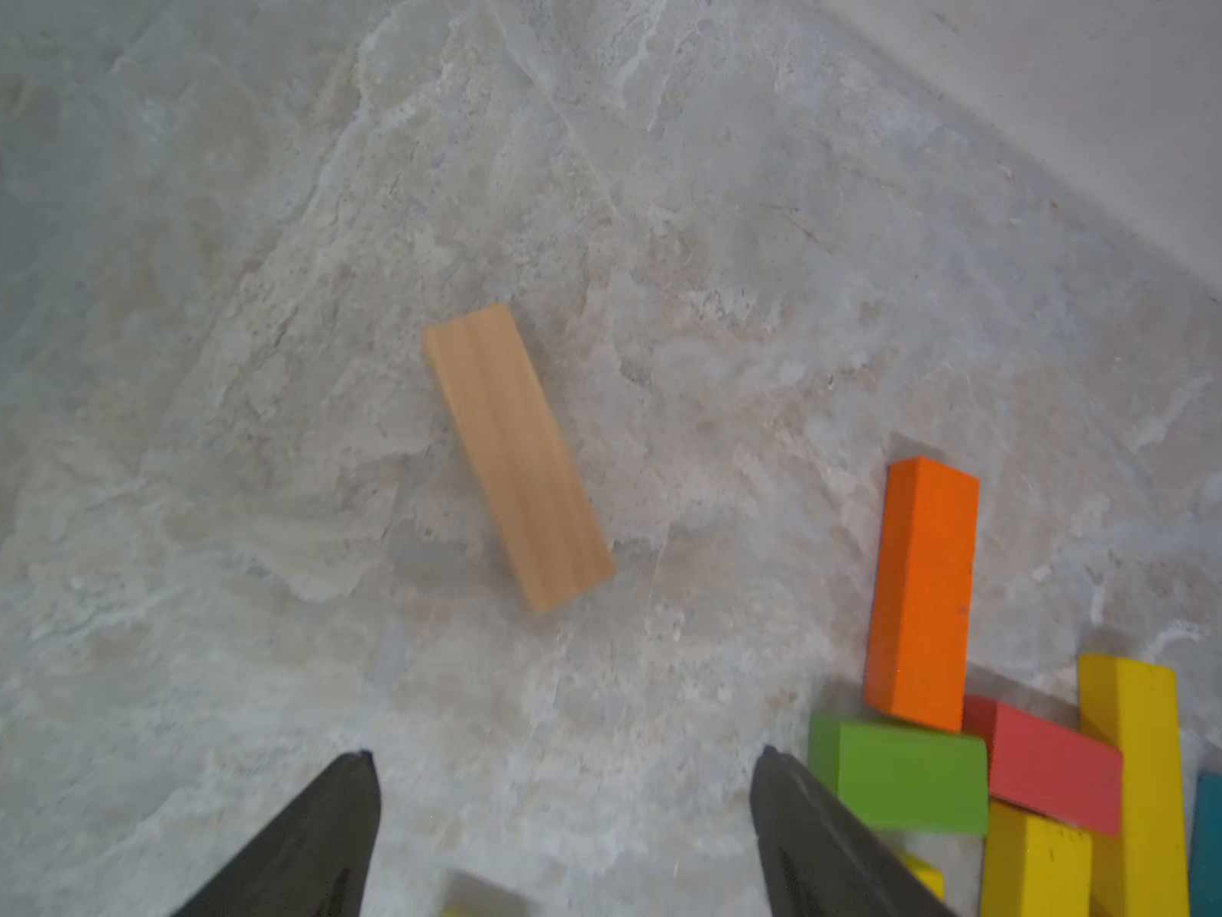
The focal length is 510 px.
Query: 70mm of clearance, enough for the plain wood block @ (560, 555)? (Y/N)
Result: Y
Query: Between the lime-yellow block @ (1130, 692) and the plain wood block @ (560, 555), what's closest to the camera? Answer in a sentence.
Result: The closer one is the plain wood block.
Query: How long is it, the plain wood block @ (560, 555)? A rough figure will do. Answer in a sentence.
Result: It's about 85mm long.
